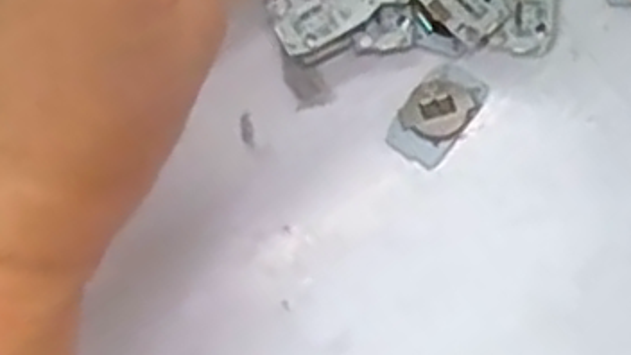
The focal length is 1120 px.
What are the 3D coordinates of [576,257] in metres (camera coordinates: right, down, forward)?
(0.074, 0.023, 0.317)

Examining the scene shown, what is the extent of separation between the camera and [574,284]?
12.43 inches

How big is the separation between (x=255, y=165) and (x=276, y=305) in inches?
1.59

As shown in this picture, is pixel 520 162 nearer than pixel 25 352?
No

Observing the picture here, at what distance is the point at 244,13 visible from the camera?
326mm

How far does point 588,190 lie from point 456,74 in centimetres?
5.1

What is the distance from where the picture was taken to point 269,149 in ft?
1.065

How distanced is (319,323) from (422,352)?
2.9cm

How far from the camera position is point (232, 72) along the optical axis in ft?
1.069

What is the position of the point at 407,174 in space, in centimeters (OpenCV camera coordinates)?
(2.6, -0.1, 32.1)

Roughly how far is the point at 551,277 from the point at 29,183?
156 mm

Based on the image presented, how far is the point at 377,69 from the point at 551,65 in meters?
0.051

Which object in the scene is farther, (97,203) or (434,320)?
(434,320)

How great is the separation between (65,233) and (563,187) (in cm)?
15.1

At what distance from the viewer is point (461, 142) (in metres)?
0.322

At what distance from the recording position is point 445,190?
0.321 meters

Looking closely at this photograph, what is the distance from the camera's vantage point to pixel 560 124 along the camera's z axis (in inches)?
12.76

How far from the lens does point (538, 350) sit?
0.313 metres

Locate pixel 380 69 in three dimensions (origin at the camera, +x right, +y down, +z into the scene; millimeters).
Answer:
(19, -32, 325)

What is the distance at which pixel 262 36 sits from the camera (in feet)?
1.070

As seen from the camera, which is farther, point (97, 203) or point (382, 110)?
point (382, 110)
